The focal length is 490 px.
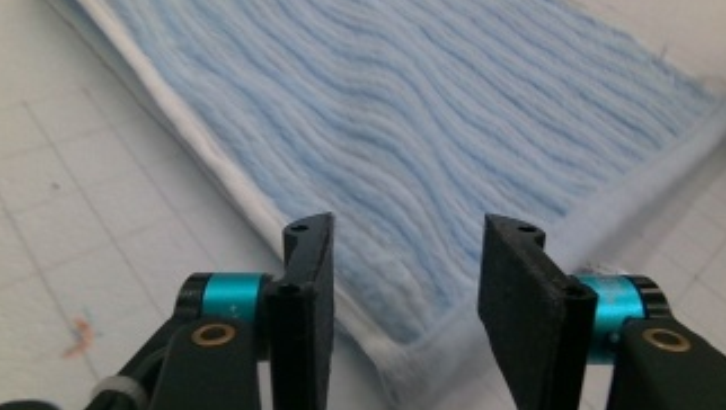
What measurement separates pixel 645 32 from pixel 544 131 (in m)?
0.190

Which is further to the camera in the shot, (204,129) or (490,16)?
(490,16)

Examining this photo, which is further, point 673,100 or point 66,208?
point 673,100

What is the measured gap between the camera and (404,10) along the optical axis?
272mm

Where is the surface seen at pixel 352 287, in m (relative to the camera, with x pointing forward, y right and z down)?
(0.138, -0.003, 0.023)

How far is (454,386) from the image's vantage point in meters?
0.127

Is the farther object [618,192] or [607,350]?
[618,192]

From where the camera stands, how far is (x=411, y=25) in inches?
10.26

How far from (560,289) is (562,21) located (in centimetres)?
27.3

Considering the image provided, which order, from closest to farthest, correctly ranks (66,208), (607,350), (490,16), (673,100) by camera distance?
1. (607,350)
2. (66,208)
3. (673,100)
4. (490,16)

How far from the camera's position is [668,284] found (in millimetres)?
173

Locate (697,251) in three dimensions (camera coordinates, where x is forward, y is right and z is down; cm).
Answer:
(18.9, 13.0, 1.8)

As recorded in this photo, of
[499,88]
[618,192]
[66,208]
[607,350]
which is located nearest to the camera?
[607,350]

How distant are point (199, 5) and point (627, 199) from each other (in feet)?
0.677

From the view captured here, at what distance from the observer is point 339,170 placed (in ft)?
0.570

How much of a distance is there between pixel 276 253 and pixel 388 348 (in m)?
0.044

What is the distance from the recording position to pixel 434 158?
7.34 inches

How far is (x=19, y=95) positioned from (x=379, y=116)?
131mm

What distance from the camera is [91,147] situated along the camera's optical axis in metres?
0.161

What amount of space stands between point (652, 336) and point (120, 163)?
15.4cm

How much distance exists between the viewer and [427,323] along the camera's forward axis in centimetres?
12.9

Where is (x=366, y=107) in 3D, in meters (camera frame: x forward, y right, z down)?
(0.205, 0.001, -0.040)

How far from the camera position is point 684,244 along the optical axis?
0.190 m
